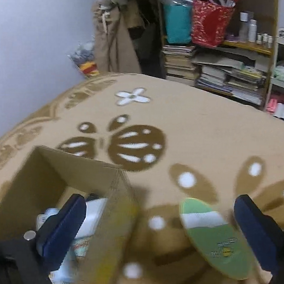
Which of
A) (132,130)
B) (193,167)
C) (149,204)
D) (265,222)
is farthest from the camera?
(132,130)

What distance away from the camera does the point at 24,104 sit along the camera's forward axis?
3.601 ft

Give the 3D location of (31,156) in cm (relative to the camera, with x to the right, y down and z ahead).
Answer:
(-15.3, 1.9, 22.2)

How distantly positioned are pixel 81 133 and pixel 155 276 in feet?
1.028

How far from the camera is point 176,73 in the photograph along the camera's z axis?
3.697 feet

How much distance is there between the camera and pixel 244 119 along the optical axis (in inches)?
13.98

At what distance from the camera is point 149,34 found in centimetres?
112.7

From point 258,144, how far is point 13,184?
1.332 ft

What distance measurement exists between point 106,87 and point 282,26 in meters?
1.061

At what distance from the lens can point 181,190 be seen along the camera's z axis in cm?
26.7

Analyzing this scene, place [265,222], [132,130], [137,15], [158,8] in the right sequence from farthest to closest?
[137,15]
[158,8]
[132,130]
[265,222]

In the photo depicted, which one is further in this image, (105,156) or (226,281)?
(105,156)

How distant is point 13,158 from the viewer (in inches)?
15.32

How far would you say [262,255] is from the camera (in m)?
0.058

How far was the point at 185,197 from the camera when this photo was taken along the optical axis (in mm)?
259

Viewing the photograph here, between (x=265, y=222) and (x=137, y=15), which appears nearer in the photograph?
(x=265, y=222)

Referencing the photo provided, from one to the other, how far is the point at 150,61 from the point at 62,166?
3.821ft

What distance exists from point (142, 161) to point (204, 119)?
16.5 cm

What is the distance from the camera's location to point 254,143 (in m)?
0.303

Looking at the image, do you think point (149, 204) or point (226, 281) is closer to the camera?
point (226, 281)

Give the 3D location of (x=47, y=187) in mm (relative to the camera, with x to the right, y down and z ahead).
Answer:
(-149, 70, 256)

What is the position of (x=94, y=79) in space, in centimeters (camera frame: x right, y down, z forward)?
(-18.6, -23.8, 66.0)

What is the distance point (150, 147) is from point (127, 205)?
144mm
